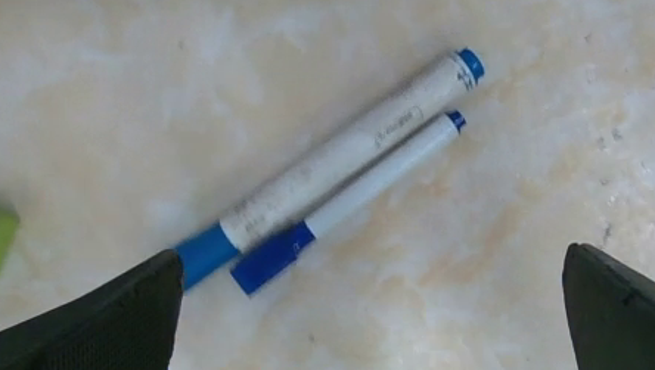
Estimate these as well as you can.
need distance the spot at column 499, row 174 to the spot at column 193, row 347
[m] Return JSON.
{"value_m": 0.136}
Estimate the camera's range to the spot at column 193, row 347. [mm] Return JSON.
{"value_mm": 251}
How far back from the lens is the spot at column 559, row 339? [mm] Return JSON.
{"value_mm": 243}
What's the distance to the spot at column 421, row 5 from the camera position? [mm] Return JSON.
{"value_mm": 245}
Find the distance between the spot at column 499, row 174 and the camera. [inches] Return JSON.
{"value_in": 9.6}
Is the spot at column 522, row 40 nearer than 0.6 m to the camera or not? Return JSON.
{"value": true}
